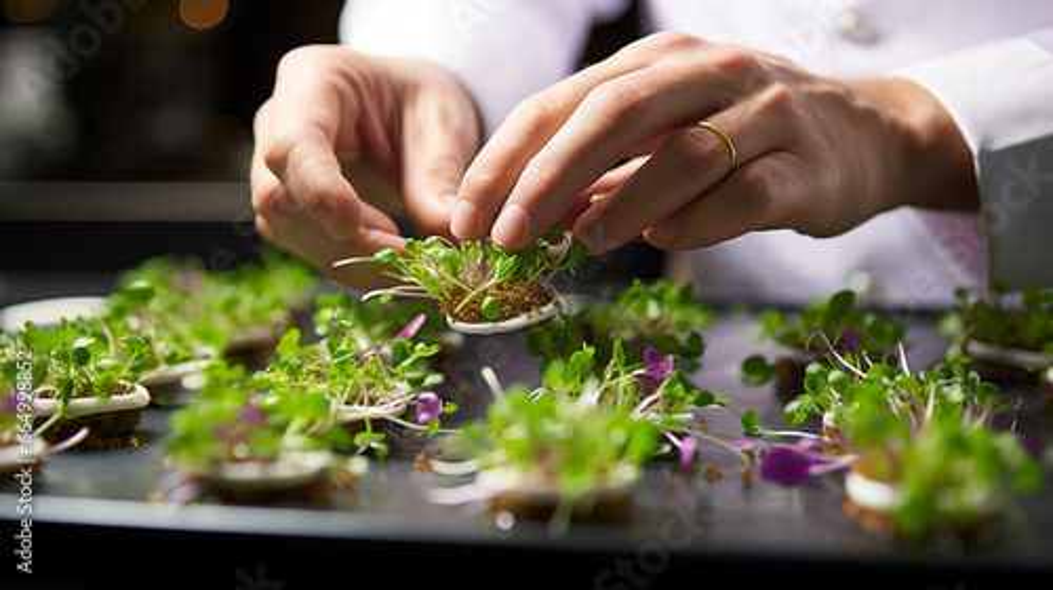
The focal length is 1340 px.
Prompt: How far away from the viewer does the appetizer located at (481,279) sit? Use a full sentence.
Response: Relative to the camera, the appetizer located at (481,279) sits at a depth of 456 mm.

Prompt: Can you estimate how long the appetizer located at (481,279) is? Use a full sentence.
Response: From one end to the other, the appetizer located at (481,279) is roughly 80 mm.

